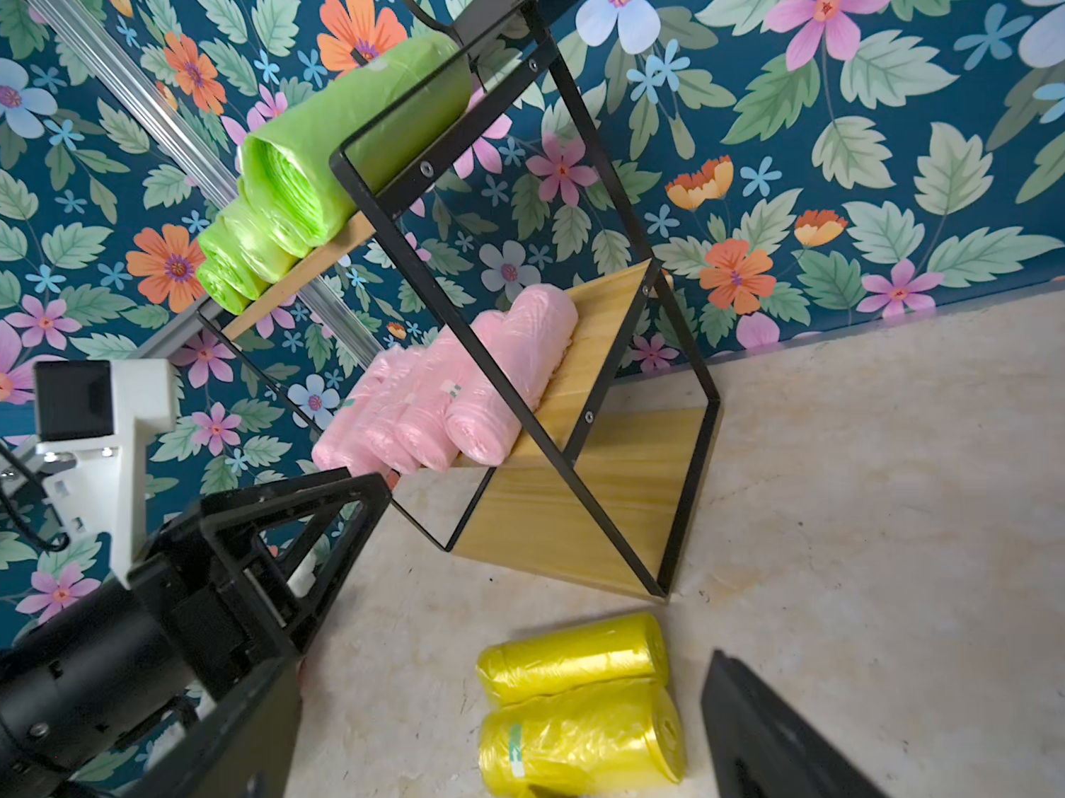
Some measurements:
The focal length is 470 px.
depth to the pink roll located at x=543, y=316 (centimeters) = 36.0
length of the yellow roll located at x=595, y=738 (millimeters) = 138
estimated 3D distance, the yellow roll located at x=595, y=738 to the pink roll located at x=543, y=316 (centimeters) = 26.6
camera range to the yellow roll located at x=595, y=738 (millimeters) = 295
